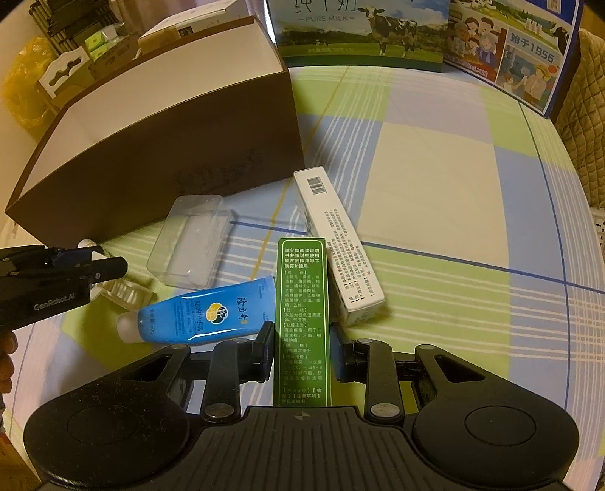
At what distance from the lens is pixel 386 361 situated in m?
0.082

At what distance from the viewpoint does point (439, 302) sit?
204mm

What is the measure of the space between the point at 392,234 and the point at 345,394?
139 mm

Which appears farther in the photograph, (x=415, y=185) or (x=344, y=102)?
(x=344, y=102)

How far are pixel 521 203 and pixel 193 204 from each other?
1.114ft

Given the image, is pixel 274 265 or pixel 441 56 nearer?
pixel 274 265

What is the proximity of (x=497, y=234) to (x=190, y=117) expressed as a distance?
28.8 cm

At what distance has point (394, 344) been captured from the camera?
0.642 feet

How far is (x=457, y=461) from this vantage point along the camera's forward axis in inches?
1.48

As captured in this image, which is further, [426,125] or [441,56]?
[441,56]

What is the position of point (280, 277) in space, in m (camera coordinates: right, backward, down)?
(-0.012, -0.153, 0.008)

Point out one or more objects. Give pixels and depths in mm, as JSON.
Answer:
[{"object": "round table", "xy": [434, 181], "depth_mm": 257}]

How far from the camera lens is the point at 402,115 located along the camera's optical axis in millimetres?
309

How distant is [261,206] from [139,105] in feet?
1.047

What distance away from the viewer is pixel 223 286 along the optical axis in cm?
23.8

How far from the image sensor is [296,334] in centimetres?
13.7

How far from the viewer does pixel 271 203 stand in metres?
0.270

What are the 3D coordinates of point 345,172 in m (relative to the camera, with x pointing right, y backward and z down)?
(0.045, -0.275, -0.091)
